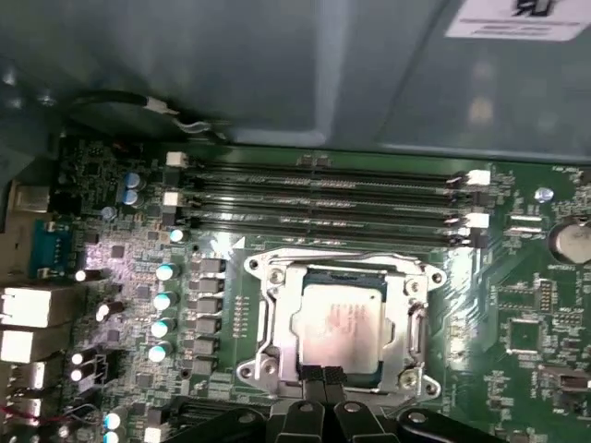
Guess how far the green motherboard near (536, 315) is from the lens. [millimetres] 182
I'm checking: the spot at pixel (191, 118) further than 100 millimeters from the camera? Yes.
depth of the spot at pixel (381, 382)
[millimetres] 178
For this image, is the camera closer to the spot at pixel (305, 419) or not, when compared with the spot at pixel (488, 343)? Yes.
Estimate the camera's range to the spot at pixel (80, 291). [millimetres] 192
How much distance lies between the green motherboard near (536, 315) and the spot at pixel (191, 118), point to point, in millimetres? 196
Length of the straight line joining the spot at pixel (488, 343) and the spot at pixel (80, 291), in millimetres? 213
